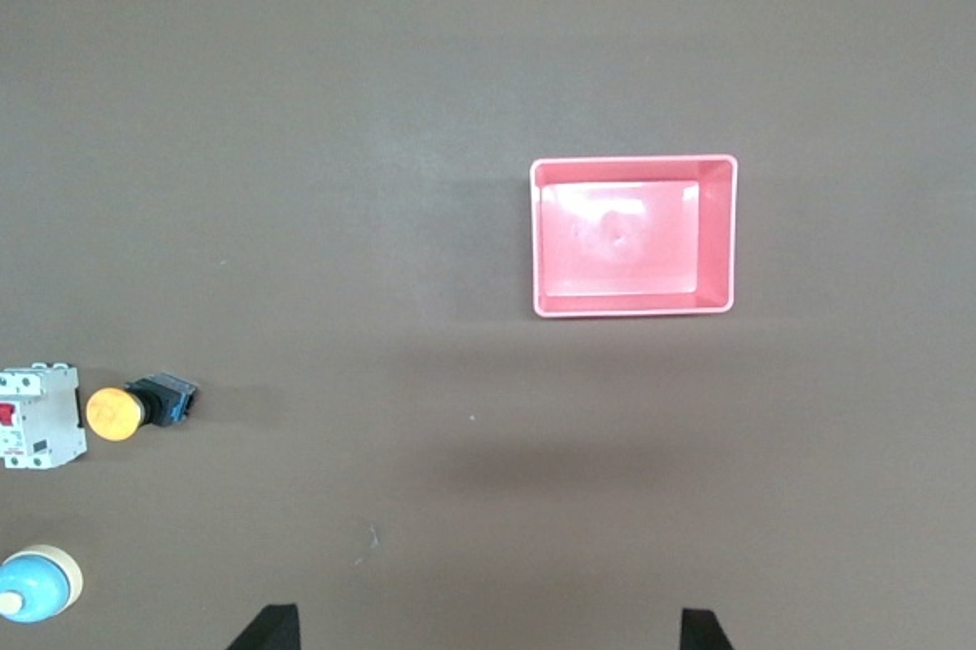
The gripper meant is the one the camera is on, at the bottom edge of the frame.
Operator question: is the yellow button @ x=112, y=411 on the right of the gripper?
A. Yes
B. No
B. No
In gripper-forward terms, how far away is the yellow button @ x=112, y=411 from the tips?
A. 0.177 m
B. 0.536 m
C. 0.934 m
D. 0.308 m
D. 0.308 m
